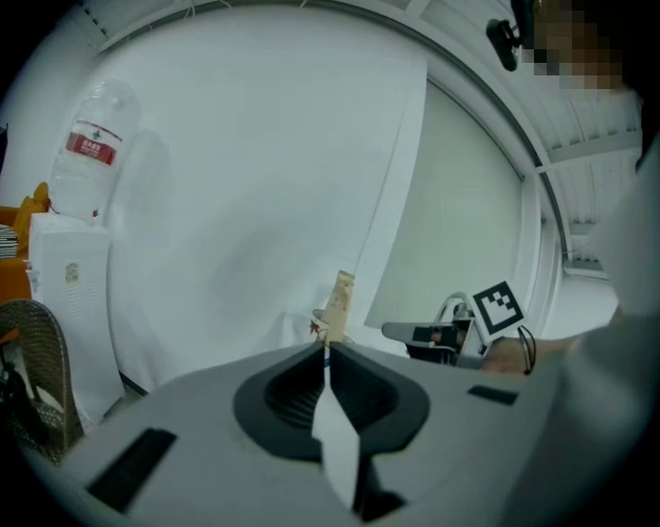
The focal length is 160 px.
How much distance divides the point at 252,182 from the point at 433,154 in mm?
918

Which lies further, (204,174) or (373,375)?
(204,174)

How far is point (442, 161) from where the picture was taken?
2.274ft

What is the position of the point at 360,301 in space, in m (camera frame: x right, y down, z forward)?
(0.096, 0.119, 0.484)

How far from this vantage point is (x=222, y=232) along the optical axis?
394mm

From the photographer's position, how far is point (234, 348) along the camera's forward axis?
417 mm

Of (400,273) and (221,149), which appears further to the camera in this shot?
(400,273)

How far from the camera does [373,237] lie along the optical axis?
18.67 inches

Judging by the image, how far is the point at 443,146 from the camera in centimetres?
69.1

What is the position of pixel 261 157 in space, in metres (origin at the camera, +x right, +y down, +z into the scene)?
(-0.200, -0.313, 0.395)

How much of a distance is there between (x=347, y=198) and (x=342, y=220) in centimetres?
7.0

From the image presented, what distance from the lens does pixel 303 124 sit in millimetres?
405

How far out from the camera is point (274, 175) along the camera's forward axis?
40.7 centimetres

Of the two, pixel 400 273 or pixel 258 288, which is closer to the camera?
pixel 258 288

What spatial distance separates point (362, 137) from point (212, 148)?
1.588 feet

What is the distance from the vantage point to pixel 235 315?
0.415m

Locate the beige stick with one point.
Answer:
(339,304)

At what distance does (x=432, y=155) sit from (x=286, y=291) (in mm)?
988
